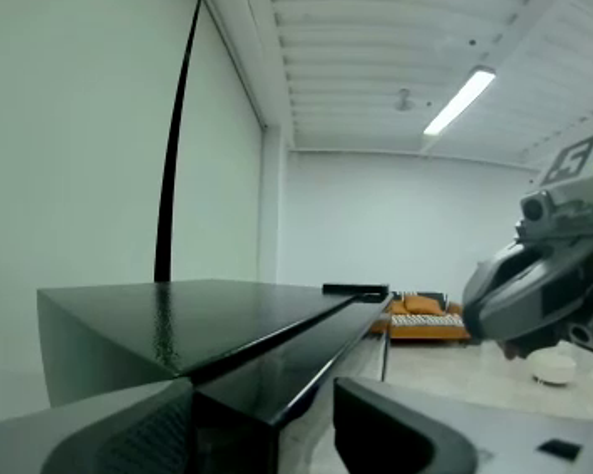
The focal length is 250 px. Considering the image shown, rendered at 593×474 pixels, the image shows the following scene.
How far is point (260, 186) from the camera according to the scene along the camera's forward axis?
2.832 metres

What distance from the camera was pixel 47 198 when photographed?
43.1 cm

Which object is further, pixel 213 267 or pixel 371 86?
pixel 371 86

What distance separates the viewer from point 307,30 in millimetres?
1824

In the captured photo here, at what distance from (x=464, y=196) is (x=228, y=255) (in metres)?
3.904

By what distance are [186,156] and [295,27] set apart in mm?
1594

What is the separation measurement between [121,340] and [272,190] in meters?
2.780

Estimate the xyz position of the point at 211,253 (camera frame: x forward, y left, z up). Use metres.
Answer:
(1.438, 0.500, -0.097)

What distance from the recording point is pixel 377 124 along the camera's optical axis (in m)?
3.418

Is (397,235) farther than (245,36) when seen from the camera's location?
Yes

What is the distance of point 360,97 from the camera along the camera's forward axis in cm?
280.9

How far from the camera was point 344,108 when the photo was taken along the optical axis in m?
3.051

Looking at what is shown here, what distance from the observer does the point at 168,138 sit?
97.9 centimetres

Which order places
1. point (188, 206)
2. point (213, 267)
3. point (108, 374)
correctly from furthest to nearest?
point (213, 267), point (188, 206), point (108, 374)

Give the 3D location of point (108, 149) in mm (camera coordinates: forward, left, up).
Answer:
(633, 567, 280)

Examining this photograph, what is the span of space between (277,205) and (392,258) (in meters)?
2.049

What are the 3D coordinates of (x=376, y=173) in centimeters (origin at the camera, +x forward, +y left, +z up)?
(389.9, -124.8, 99.8)

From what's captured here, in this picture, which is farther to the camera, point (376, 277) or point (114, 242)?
point (376, 277)

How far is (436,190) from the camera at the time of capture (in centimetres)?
383.5

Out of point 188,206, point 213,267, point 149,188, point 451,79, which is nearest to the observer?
point 149,188

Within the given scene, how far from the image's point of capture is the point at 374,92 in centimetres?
268.8

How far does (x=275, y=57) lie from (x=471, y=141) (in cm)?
331.3

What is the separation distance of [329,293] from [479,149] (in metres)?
4.765
